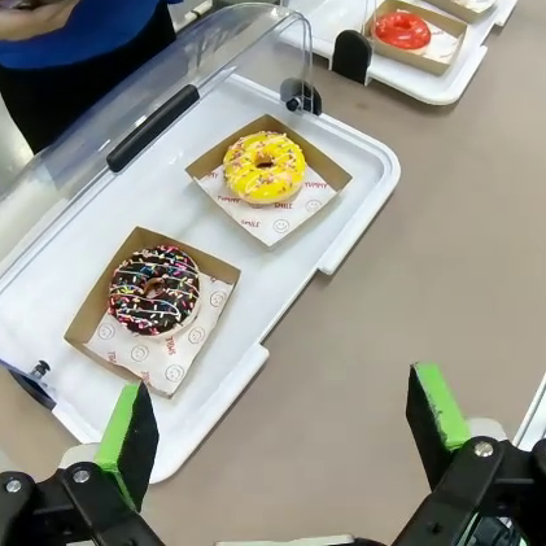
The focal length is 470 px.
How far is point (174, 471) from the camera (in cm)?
38.2
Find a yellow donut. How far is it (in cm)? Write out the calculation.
Position in the image: (265, 164)
Opposite edges: (225, 175), (303, 160)
Apparent span = √((303 − 225)² + (175 − 160)²) = 79 px
Actual span ≈ 9.0 cm
Distance from the camera = focal length × actual span ÷ apparent span = 470 × 9.0 ÷ 79 = 53.5 cm
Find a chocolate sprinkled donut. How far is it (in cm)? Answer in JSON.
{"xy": [154, 287], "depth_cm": 44.4}
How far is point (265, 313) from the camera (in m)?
0.462
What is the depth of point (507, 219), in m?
0.512
